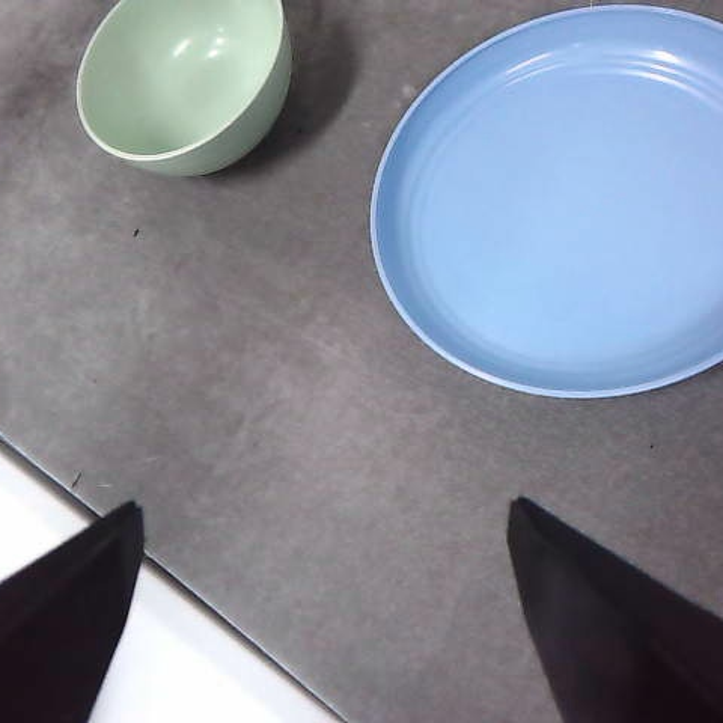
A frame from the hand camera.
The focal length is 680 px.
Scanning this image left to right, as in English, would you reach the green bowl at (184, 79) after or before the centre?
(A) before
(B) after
A
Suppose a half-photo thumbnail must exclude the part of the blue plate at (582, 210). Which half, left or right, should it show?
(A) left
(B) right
A
